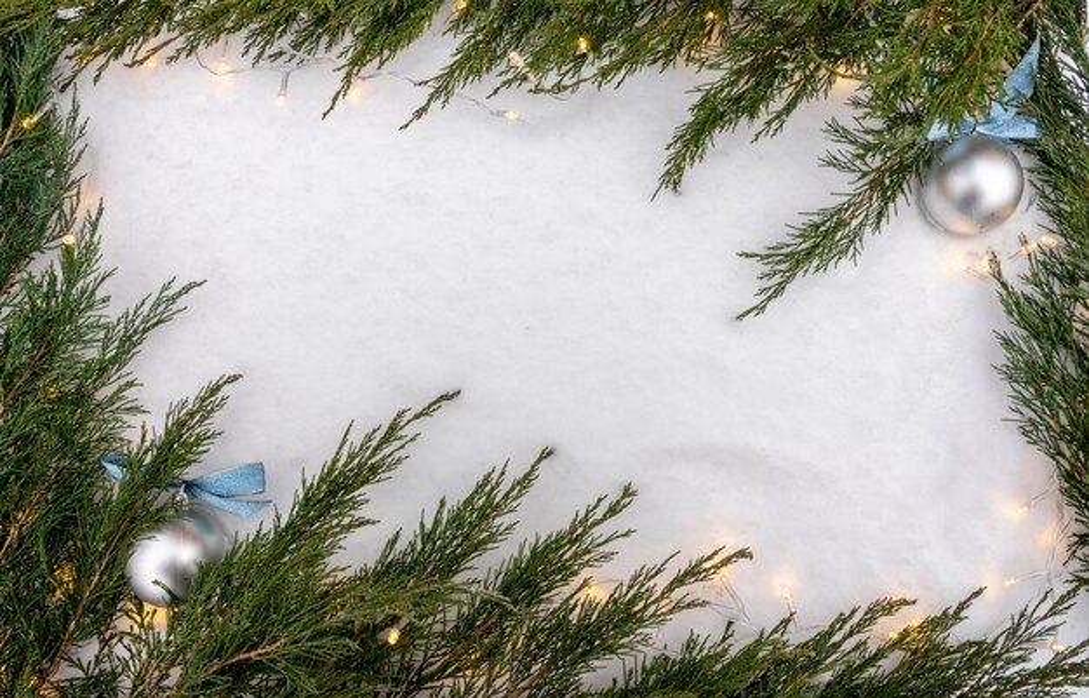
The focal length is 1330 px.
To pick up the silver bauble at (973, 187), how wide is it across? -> 60mm
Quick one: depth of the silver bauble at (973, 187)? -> 731mm
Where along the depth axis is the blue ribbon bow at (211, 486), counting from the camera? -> 752mm
